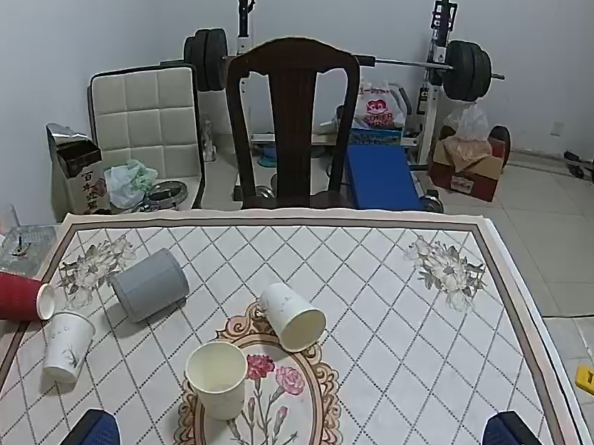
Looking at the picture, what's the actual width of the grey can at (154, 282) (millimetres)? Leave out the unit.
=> 106
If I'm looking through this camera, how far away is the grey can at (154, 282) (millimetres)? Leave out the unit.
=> 634
